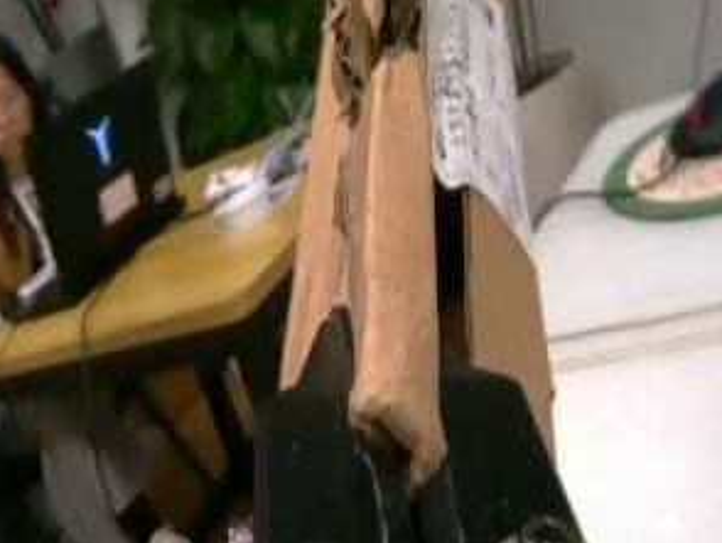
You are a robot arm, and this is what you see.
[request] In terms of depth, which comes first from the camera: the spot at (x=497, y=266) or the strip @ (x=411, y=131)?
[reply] strip @ (x=411, y=131)
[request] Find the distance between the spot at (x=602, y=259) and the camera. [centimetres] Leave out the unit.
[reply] 65
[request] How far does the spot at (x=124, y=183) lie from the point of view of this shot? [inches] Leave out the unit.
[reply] 63
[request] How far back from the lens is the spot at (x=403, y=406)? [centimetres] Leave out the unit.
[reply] 11
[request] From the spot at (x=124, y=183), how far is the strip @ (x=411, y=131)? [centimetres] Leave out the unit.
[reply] 155
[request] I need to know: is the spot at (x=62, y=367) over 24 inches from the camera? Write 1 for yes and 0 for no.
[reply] 1
